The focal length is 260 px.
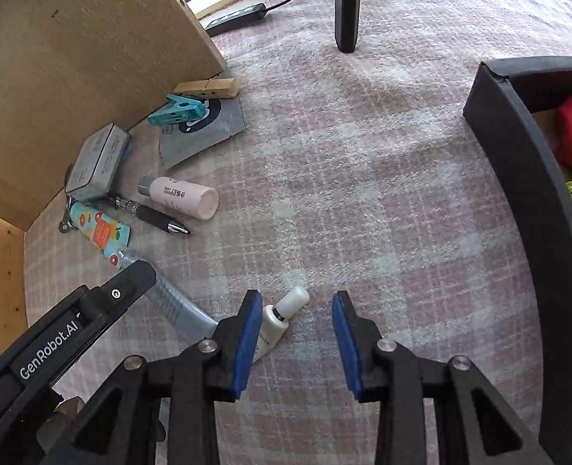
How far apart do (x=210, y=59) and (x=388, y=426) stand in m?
0.236

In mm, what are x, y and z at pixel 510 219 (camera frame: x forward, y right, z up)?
(102, 124, 7)

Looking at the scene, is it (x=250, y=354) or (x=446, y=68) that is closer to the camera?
(x=250, y=354)

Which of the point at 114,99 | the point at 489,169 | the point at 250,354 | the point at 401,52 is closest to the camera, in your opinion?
the point at 250,354

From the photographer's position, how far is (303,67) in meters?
0.156

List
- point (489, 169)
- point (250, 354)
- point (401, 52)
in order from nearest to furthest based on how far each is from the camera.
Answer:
1. point (250, 354)
2. point (489, 169)
3. point (401, 52)

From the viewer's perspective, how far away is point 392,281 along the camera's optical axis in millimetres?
119

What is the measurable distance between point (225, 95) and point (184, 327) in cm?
16.1

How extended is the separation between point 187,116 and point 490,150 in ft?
0.658

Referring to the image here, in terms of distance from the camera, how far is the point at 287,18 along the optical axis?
172 millimetres

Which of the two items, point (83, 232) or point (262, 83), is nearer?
point (262, 83)

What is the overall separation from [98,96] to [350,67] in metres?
0.215

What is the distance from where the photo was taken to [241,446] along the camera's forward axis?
0.416 ft

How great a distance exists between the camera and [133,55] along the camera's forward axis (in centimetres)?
14.0

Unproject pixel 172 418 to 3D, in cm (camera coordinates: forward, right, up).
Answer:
(4.7, -2.9, -4.6)

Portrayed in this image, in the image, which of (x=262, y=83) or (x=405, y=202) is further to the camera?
(x=262, y=83)

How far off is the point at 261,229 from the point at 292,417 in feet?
0.373

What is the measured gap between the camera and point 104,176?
173 millimetres

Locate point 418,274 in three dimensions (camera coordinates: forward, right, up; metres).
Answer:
(0.116, 0.066, -0.021)

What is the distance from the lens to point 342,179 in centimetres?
13.5

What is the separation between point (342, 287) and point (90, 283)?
9.16 inches

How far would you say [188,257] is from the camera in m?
0.159

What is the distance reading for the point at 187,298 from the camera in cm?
15.4
